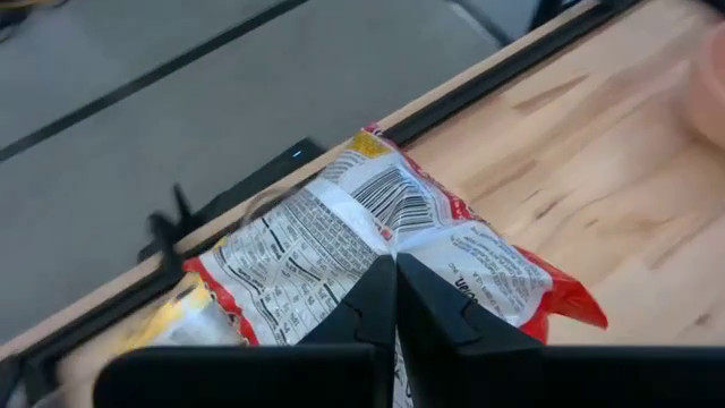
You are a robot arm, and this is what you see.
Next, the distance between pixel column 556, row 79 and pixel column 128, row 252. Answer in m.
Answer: approx. 1.49 metres
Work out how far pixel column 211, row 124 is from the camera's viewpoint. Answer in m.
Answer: approx. 1.58 metres
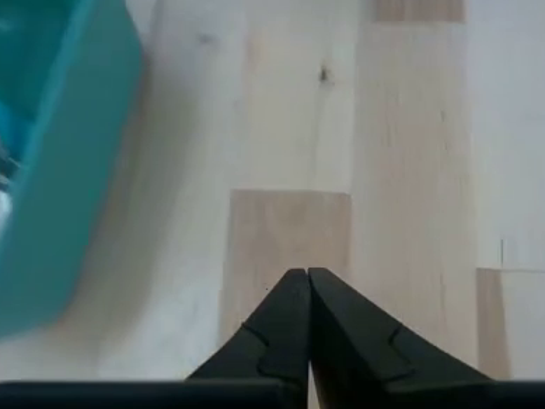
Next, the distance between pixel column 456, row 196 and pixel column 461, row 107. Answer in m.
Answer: approx. 0.04 metres
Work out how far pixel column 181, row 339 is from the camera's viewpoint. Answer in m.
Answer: approx. 0.16 metres
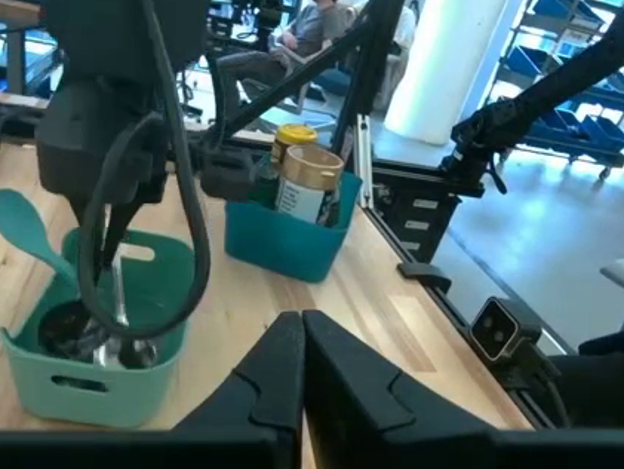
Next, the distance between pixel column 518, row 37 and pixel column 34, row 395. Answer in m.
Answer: approx. 4.28 metres
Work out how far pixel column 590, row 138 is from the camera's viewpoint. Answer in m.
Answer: approx. 4.61 metres
